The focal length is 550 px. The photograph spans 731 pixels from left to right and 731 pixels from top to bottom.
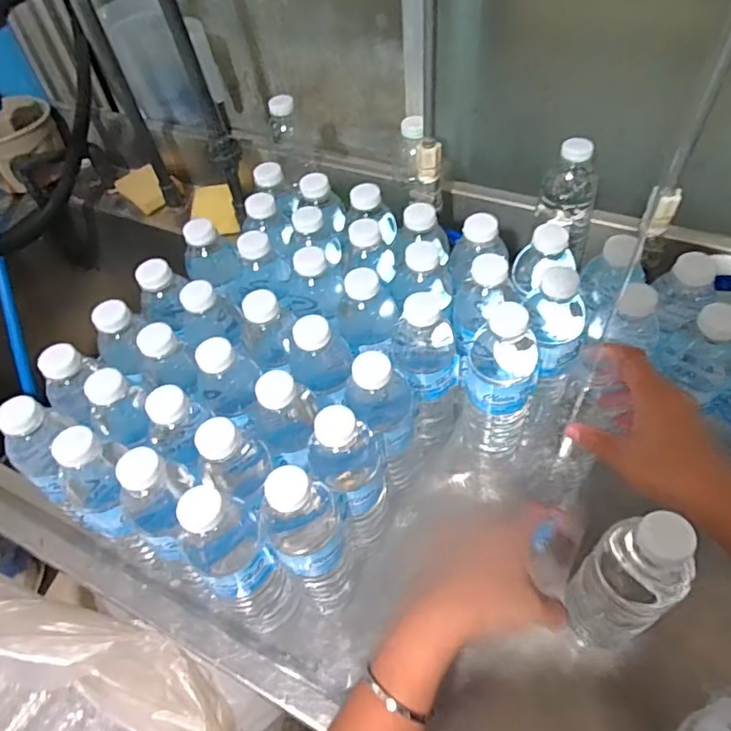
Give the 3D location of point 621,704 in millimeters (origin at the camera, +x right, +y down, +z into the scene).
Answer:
(226, 300, 485)

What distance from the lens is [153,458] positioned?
0.407 metres

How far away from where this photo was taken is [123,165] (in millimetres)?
1010

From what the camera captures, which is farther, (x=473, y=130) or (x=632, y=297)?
(x=473, y=130)

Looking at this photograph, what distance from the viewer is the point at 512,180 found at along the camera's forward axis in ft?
2.600

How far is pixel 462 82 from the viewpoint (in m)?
0.722

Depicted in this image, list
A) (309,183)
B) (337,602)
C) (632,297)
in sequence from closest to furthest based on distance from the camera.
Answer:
(632,297), (337,602), (309,183)

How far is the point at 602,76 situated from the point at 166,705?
90.1 centimetres

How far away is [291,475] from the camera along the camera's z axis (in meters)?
0.384

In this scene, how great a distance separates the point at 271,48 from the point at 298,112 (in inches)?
3.94

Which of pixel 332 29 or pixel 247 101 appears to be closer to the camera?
pixel 332 29

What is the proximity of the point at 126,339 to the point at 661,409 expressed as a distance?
456 millimetres

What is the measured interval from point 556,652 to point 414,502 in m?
0.189

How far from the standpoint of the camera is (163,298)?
550 mm

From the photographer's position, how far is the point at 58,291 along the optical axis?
1.084m

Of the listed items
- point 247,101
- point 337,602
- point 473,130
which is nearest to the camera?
point 337,602

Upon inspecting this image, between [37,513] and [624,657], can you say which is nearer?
[624,657]

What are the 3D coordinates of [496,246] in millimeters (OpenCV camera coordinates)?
(131, -119, 547)

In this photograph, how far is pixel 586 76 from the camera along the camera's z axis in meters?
0.694

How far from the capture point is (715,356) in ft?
1.558

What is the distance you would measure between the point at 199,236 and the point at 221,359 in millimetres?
172

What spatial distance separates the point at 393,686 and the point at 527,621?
0.098 metres

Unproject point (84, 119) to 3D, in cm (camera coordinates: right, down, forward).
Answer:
(-48.1, -42.1, 93.9)
